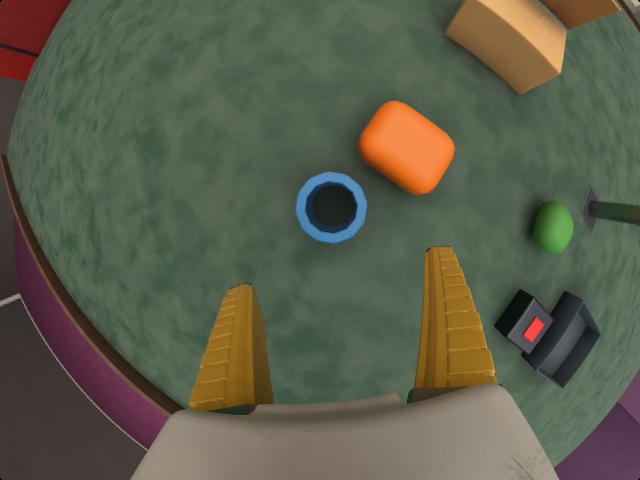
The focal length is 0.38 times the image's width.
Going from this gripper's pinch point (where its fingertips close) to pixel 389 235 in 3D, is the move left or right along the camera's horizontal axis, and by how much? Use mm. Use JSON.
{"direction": "right", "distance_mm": 55}

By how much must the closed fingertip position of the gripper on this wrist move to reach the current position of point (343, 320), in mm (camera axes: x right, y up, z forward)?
(12, -57, 87)

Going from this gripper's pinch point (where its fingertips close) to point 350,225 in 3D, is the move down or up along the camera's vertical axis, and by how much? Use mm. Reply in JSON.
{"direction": "up", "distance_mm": 43}

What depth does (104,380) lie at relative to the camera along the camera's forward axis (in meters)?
1.461

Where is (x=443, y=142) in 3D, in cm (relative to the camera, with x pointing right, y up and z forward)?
(10.2, 8.1, 17.0)

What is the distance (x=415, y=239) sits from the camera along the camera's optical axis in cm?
23.0

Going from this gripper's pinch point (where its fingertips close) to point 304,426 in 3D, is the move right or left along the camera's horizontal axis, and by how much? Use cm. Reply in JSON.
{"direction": "left", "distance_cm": 1.7}

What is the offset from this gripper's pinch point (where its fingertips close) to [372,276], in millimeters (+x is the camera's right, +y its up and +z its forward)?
(40, -6, 75)

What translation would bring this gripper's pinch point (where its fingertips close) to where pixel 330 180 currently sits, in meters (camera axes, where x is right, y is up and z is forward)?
(-0.006, 0.078, 0.019)

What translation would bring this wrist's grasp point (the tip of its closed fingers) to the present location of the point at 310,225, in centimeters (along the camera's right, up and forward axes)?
(-2.1, 4.3, 2.6)

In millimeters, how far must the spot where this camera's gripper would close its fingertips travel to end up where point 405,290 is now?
109

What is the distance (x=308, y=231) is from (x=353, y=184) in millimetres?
52

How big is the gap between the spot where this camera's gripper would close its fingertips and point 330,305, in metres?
0.093

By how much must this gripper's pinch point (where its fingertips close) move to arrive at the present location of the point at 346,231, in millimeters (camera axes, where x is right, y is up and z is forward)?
(7, 38, 24)

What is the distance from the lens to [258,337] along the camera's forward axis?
11.4cm

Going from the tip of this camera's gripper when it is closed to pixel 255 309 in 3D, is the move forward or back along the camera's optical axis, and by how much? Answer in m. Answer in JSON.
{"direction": "back", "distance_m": 0.026}

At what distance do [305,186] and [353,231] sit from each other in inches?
2.05

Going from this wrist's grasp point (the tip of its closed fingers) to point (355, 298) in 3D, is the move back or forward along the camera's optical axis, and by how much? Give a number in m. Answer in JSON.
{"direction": "forward", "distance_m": 0.081}

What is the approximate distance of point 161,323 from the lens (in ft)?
0.919
